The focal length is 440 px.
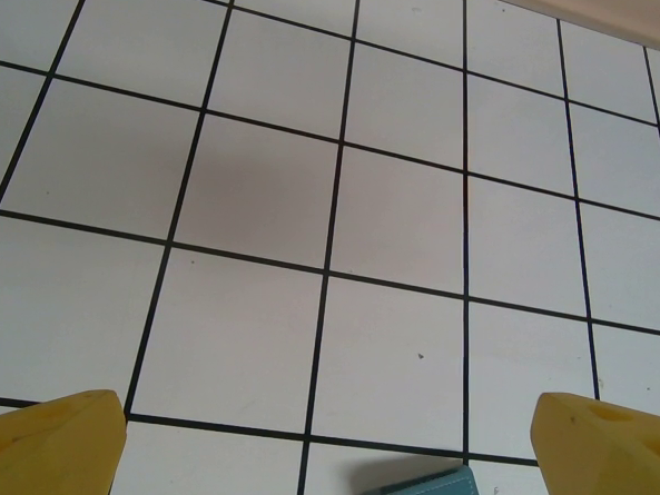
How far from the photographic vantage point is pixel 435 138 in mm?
346

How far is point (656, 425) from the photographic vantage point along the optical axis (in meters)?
0.07

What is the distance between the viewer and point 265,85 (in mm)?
325

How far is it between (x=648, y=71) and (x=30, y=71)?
53.7cm

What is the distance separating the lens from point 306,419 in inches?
9.97

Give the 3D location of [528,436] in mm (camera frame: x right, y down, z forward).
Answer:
(127, 122, 282)

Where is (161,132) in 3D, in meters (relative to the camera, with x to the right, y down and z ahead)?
(-0.112, -0.077, 0.292)

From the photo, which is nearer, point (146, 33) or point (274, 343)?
point (274, 343)

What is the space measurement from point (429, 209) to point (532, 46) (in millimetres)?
216

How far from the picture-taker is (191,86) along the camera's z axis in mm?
310

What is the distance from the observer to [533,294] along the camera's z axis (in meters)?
0.32

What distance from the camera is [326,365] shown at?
0.874 feet

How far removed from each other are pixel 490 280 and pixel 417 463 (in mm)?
133

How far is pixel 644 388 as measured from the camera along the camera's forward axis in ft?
1.03

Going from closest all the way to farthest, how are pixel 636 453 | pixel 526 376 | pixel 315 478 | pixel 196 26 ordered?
pixel 636 453
pixel 315 478
pixel 526 376
pixel 196 26

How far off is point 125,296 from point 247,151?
0.406ft

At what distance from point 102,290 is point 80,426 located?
0.634ft

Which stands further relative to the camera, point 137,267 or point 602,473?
point 137,267

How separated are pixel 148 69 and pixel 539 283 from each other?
319mm

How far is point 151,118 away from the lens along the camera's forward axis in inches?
11.58

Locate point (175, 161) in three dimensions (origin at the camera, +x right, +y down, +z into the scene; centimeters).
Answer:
(-10.2, -5.6, 28.8)

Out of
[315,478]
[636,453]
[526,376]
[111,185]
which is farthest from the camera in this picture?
[526,376]

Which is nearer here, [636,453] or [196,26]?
[636,453]
